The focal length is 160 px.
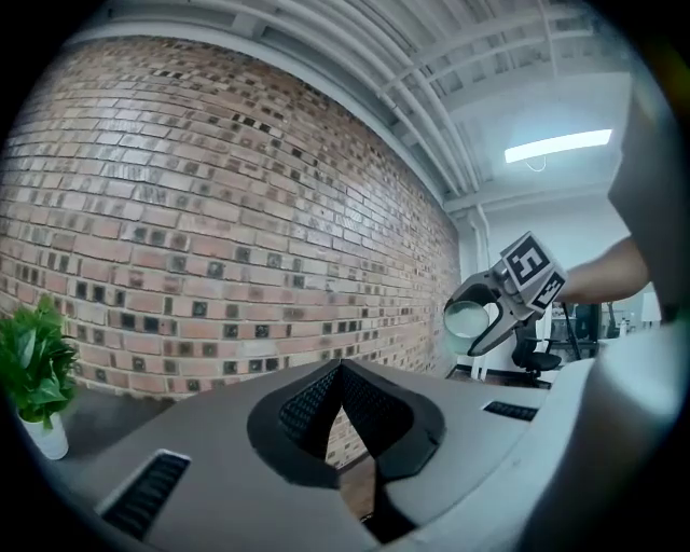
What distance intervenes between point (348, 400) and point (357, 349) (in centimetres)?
73.3

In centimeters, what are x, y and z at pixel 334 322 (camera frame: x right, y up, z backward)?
(-4.3, -20.6, -67.1)

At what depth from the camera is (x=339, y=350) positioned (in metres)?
0.678

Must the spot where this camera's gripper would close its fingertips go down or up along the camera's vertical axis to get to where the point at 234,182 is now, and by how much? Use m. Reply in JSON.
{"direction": "up", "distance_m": 0.358}

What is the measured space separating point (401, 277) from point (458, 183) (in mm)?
1664

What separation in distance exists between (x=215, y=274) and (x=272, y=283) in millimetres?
180

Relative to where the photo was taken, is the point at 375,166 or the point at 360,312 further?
the point at 375,166

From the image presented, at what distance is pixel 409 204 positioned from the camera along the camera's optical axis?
1232mm

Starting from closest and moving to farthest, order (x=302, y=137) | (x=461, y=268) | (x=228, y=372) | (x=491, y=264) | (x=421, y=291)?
(x=228, y=372) < (x=302, y=137) < (x=421, y=291) < (x=491, y=264) < (x=461, y=268)

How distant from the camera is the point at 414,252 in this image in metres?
1.208

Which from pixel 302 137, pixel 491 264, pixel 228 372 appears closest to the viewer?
pixel 228 372

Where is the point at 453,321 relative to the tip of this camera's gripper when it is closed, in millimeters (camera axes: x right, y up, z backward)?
(176, -27, -131)

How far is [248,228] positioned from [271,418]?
21.78 inches

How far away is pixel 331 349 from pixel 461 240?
112.06 inches

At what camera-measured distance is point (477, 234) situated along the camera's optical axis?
2.059 metres

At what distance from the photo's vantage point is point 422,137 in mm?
1098

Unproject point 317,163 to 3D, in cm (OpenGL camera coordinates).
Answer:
(-12.6, 51.3, -66.1)

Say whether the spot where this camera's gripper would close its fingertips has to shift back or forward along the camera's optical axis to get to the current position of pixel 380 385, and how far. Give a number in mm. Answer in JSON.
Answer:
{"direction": "back", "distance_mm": 44}

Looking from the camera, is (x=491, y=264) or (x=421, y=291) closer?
(x=421, y=291)

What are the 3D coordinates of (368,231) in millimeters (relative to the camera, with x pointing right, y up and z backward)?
(125, 232, -853)

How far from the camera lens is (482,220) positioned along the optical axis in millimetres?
1856

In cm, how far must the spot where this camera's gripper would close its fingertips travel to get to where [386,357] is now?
94.4

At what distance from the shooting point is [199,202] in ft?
1.215

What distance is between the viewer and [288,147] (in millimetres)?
566

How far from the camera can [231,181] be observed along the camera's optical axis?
431 millimetres

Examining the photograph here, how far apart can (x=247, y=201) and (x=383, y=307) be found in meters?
0.816

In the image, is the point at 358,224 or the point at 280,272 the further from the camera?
the point at 358,224
